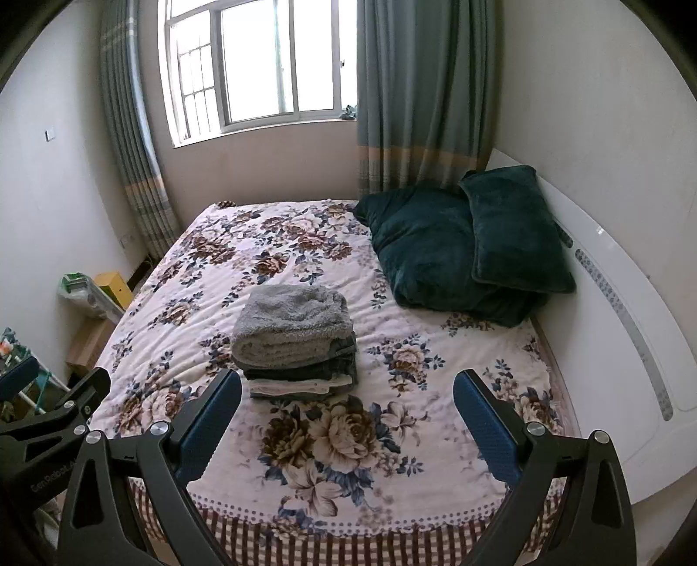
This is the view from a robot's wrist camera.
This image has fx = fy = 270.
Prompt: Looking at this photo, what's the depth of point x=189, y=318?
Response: It's 912 mm away.

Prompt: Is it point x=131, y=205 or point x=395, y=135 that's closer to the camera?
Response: Point x=395, y=135.

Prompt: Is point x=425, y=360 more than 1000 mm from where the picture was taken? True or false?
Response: False

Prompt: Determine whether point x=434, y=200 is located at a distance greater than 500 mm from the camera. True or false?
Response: True

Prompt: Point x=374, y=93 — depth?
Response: 1177 mm, roughly.

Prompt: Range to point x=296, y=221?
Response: 1388 mm.

